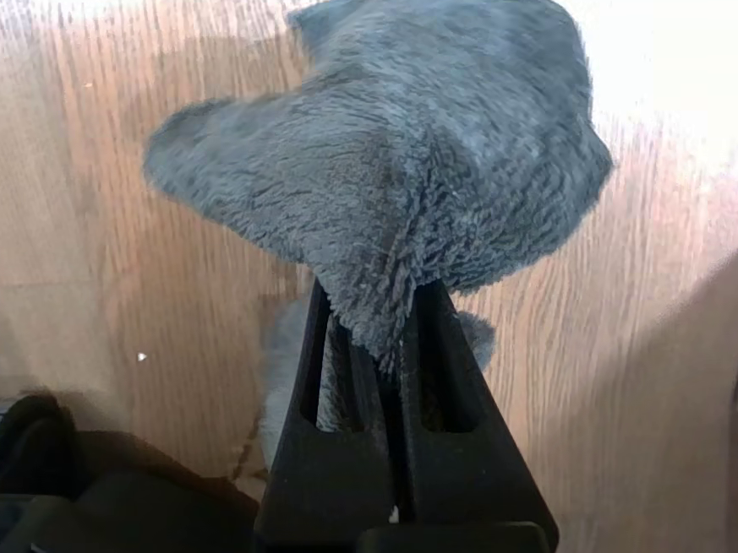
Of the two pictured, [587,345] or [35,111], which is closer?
[35,111]

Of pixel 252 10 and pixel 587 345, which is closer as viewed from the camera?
pixel 252 10

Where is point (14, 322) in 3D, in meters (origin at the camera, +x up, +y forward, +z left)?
(-0.046, 0.510, 0.348)

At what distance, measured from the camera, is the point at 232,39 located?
0.427 meters

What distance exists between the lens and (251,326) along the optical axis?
0.521 metres

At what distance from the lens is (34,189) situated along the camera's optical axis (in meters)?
0.464

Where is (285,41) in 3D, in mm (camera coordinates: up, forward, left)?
(185, 428, 66)

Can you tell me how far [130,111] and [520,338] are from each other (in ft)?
1.354

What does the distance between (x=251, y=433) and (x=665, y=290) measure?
0.432 metres

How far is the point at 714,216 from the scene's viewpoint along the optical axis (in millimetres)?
510

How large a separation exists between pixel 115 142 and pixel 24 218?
0.116 metres

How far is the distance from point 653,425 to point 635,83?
0.349 meters

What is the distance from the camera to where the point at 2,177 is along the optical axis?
1.507 feet

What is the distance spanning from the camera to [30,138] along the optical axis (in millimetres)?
448

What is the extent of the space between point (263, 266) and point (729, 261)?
432mm

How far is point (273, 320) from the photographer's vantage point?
520mm

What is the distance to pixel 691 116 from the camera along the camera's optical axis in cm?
47.7

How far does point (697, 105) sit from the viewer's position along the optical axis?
0.475 m

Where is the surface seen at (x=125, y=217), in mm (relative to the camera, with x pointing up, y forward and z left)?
(53, 477, 219)

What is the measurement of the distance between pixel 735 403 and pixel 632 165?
288 mm
